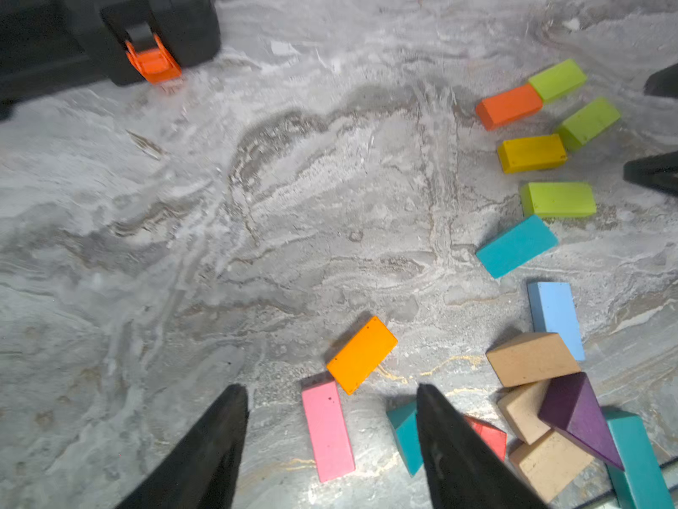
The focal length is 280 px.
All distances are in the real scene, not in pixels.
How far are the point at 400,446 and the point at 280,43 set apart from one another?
1.321ft

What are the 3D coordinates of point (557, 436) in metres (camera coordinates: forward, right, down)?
(0.229, 0.168, 0.130)

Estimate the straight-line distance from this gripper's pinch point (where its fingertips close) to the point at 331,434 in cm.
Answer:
15.6

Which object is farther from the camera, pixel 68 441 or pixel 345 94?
pixel 345 94

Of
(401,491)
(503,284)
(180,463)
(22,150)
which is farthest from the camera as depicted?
(22,150)

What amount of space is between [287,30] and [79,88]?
0.25 metres

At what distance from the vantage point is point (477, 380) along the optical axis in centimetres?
25.1

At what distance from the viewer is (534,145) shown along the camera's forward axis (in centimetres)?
28.8

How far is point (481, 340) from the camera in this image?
0.849 ft

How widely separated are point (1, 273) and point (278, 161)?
28.1 centimetres

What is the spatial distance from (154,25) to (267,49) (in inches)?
4.57

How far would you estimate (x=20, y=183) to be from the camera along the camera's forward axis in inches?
11.13

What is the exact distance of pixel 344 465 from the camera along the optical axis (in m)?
0.22

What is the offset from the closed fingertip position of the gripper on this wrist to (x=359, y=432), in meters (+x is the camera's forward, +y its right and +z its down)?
(0.144, 0.018, 0.090)

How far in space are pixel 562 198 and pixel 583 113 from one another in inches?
3.81

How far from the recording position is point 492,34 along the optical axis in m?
0.34

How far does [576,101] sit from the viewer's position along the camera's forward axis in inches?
12.43

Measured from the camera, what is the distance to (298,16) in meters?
0.34

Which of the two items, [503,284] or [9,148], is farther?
[9,148]

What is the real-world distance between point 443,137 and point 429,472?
292 mm

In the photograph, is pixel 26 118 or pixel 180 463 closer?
pixel 180 463

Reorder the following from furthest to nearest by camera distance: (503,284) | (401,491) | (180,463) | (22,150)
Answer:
(22,150) > (503,284) > (401,491) > (180,463)

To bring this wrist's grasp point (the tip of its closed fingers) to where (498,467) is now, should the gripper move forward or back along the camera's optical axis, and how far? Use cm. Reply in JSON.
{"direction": "back", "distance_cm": 3.3}

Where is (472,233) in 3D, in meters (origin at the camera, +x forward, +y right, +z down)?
(0.281, 0.130, -0.020)

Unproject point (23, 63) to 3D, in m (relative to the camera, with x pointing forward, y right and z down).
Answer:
(0.270, -0.320, -0.181)

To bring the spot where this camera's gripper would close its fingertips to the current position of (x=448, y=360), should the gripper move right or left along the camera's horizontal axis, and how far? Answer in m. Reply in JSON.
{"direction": "right", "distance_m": 0.097}

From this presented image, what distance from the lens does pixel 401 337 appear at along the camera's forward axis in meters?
0.26
